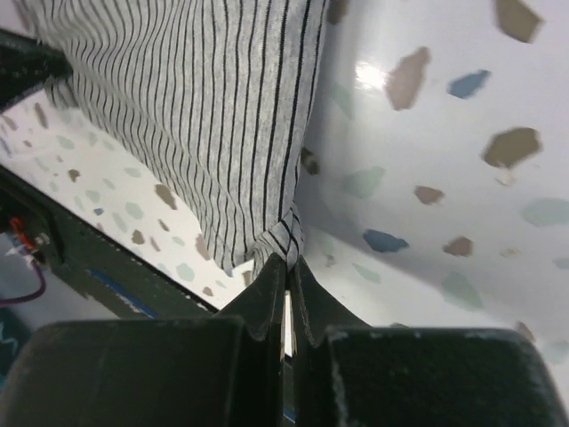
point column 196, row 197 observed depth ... 19.2 cm.
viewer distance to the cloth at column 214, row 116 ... 15.7 cm.
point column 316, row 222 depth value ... 16.7 cm.
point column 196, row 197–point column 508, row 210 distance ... 14.7 cm.
